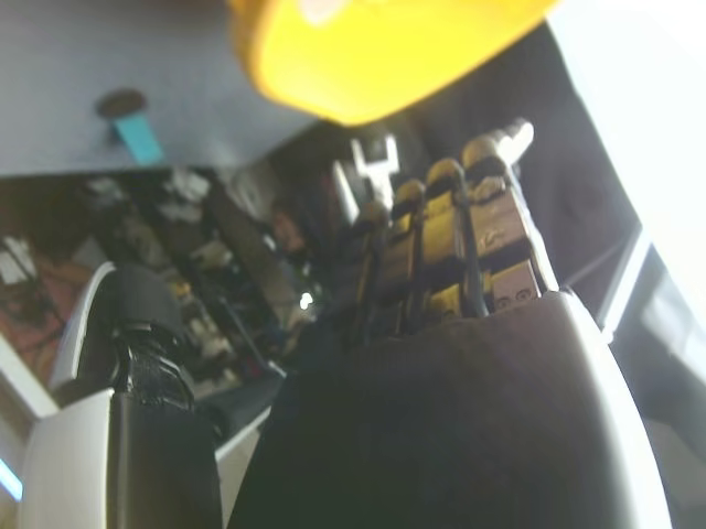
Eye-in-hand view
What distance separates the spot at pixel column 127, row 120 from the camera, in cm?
~37.9 centimetres
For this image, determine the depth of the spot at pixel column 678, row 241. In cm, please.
~52.5 centimetres
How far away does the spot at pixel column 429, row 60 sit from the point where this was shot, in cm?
~30.8 centimetres
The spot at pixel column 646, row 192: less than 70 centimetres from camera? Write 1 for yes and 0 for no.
1
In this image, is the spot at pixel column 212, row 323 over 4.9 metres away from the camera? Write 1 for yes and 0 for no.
0
